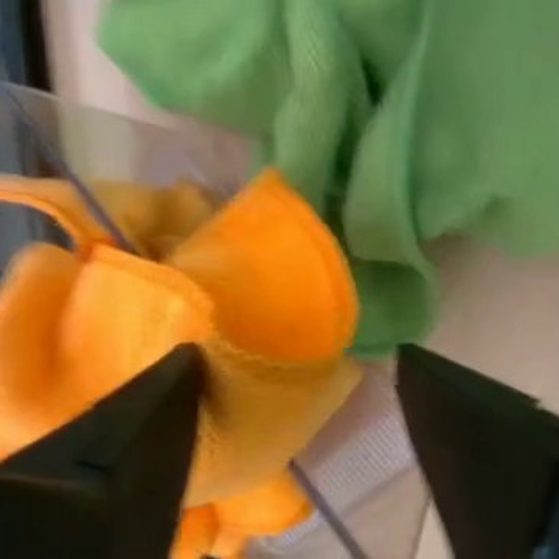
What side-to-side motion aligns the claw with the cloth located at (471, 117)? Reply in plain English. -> It's 4.7 cm right.
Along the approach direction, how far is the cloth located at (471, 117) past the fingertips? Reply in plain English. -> Roughly 4.7 cm ahead of the tips.
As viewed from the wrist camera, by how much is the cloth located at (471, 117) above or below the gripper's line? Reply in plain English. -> Should be 5.2 cm up.
